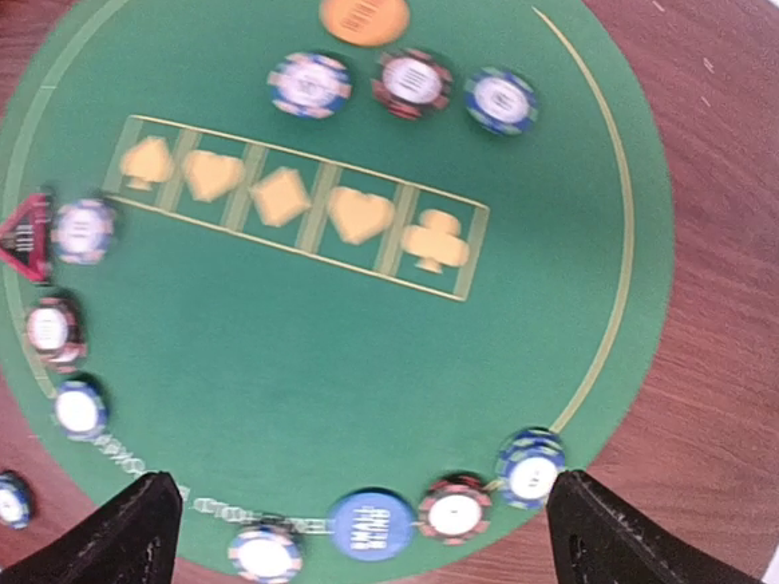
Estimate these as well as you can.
### How far must I push the gripper forward so the fingertips line up with the orange disc at [364, 12]?
23.6 cm.

### How far must I push the gripper forward so the fingertips line up with the red-rimmed triangle marker?
16.9 cm.

### How far must I push the gripper forward so the fingertips line up with the blue disc at [372, 521]?
9.3 cm.

### With respect to the gripper, is the red-rimmed triangle marker located on the left or on the right?
Left.

### To aim at the blue disc at [372, 521], must I shift up or down in what my camera sees?
Down.

